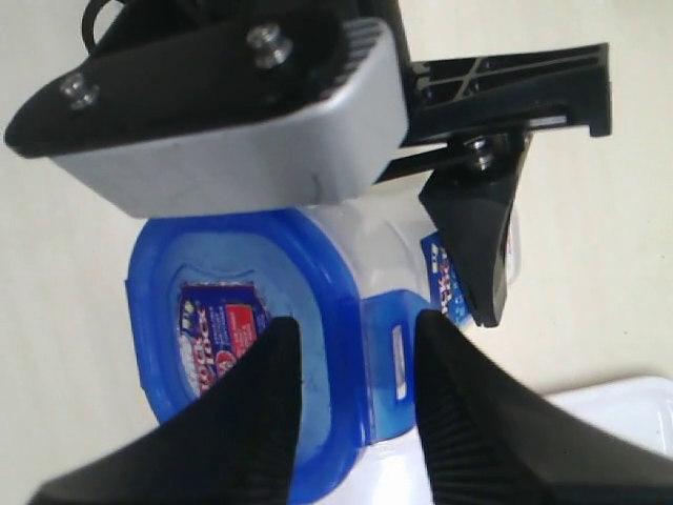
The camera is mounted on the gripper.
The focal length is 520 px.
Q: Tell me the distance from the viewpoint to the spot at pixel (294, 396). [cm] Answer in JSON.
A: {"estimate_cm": 10.4}
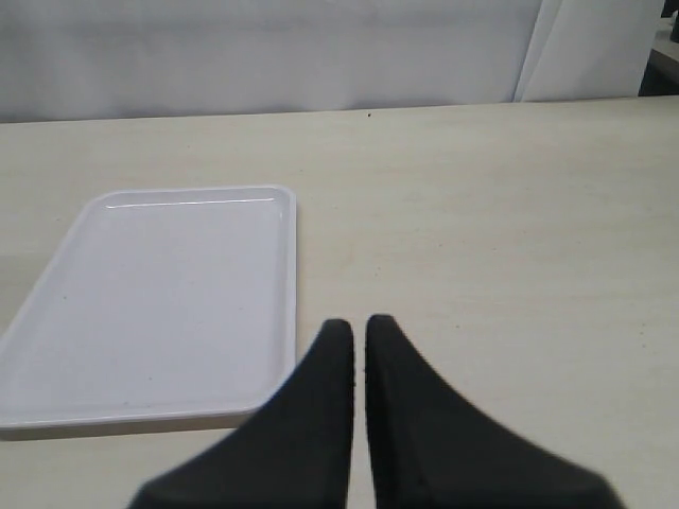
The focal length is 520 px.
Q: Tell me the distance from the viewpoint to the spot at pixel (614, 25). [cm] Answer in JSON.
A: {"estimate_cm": 63.2}
